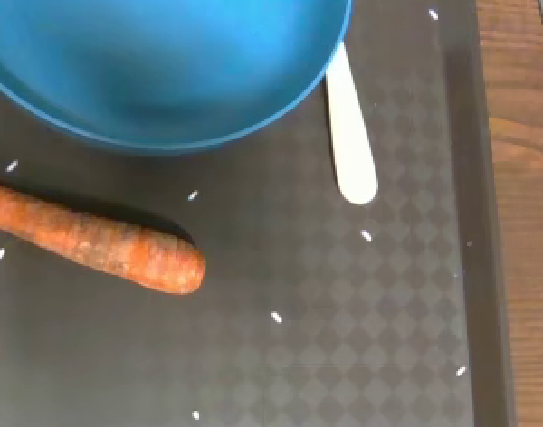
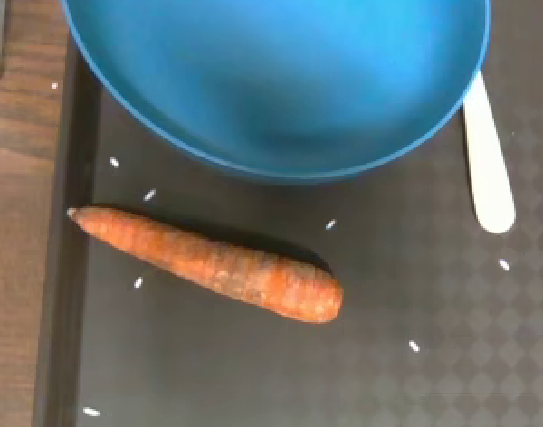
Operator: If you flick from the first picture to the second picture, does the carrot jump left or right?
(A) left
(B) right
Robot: B
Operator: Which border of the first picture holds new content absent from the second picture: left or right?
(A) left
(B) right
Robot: B
